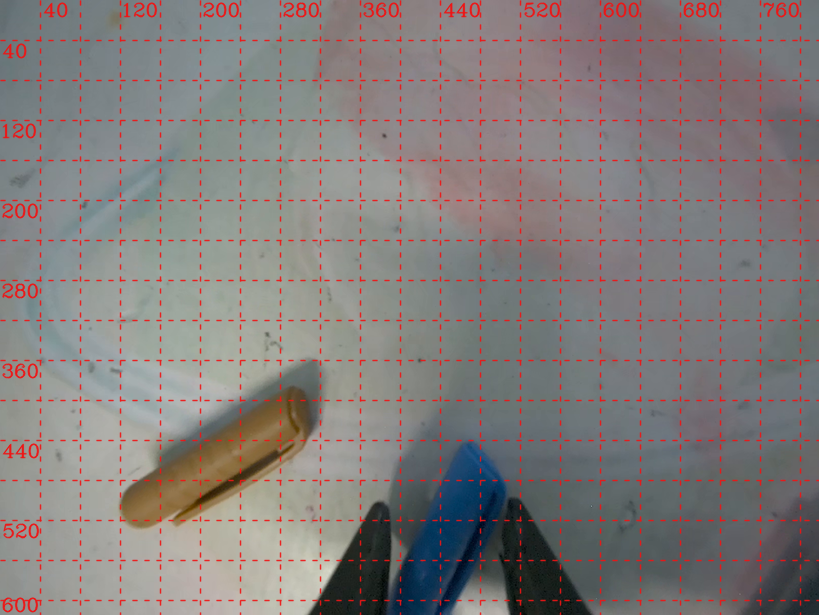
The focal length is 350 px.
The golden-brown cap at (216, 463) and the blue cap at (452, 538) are 2.6 in apart.
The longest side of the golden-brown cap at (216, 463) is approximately 2.3 in.
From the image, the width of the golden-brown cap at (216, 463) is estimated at 0.7 in.
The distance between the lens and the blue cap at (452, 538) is 3.4 in.
